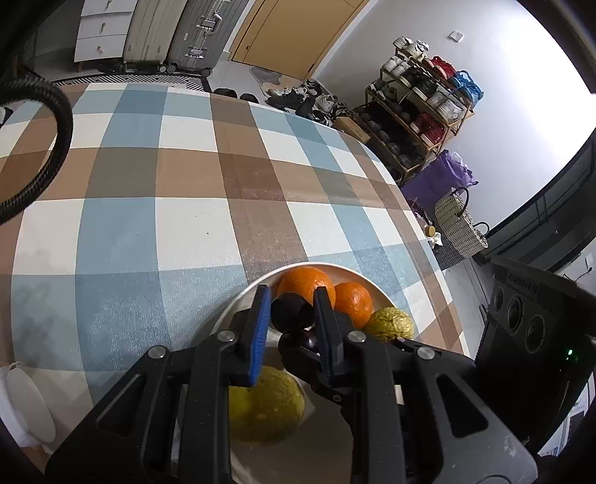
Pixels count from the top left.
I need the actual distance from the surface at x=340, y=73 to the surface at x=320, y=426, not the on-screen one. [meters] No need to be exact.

2.74

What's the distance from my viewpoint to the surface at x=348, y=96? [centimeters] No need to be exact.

201

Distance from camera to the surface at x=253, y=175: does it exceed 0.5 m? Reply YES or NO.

NO

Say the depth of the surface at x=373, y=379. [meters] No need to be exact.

0.05

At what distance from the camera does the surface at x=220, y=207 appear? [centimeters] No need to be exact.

22

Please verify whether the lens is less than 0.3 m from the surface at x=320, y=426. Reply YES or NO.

YES

